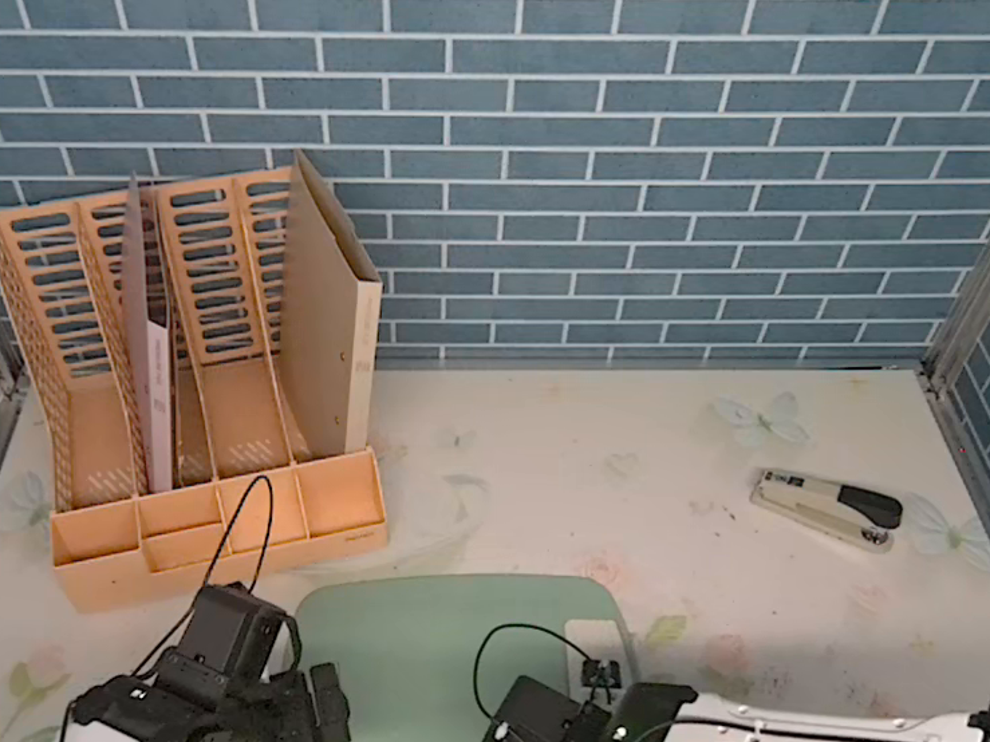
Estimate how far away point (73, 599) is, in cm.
99.5
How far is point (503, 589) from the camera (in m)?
1.043
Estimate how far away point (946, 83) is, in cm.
98.2
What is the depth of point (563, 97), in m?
0.995
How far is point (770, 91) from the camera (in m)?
0.990
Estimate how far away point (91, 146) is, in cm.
103.1
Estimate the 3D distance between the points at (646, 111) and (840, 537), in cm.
49.8
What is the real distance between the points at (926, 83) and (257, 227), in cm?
70.3
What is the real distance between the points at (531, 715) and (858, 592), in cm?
51.8
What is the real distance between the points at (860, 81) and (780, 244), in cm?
20.2
